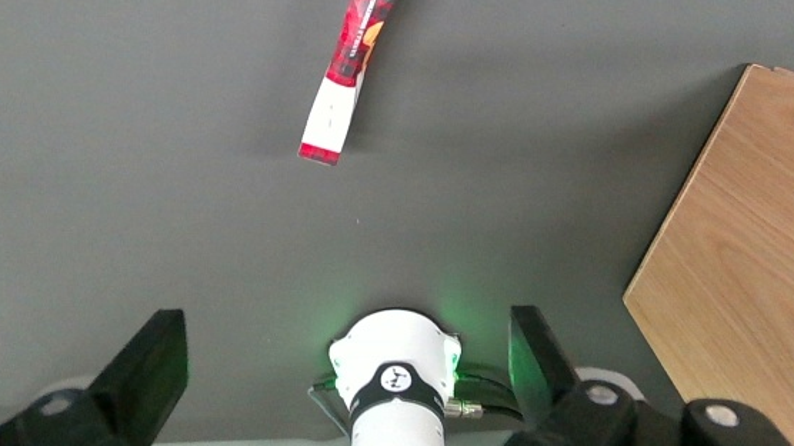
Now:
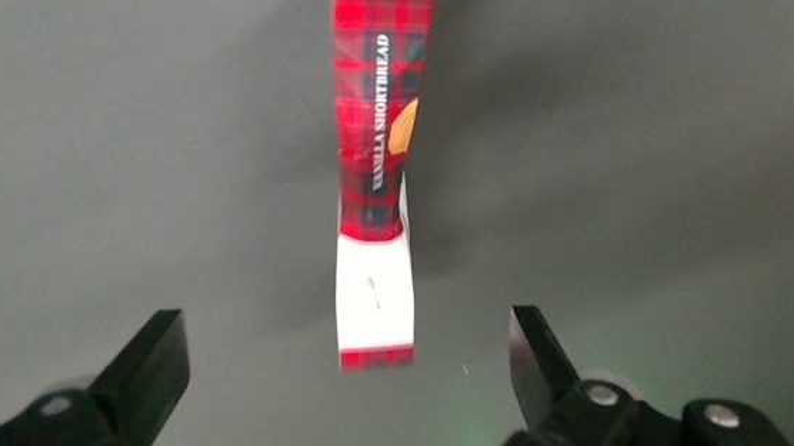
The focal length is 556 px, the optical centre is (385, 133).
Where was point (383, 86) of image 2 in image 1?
[370, 9]
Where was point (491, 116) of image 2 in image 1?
[420, 63]
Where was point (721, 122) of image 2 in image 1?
[543, 113]
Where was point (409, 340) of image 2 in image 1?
[337, 151]
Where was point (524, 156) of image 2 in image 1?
[431, 93]
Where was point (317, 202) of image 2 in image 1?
[310, 79]
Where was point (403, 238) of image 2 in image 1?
[355, 91]
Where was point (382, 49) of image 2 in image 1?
out of view
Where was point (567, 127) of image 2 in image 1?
[459, 85]
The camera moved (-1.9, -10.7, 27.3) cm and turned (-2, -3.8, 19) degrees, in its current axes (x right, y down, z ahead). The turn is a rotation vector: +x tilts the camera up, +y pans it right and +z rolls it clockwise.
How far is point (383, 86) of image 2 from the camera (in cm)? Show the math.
Same point in image 1: (370, 9)
Lens distortion: small
Without the rotation = (370, 9) rotated by (2, 3.8, -19) degrees = (363, -5)
Parallax in y = -5 - 86 = -91 px
Pixels from centre = -5 - 133 = -138 px
Depth = (focal length * move down - pixels from centre * move ahead) / parallax = (556 * (-10.7) - (-138) * 27.3) / (-91) = (-5949.2 - (-3767.4)) / (-91) = -2181.8 / (-91) = 24.0 cm
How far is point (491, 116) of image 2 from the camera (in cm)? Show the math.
Same point in image 1: (420, 63)
Lens distortion: small
Without the rotation = (420, 63) rotated by (2, 3.8, -19) degrees = (429, 29)
Parallax in y = 29 - 116 = -87 px
Pixels from centre = 29 - 133 = -104 px
Depth = (focal length * move down - pixels from centre * move ahead) / parallax = (556 * (-10.7) - (-104) * 27.3) / (-87) = (-5949.2 - (-2839.2)) / (-87) = -3110 / (-87) = 35.7 cm
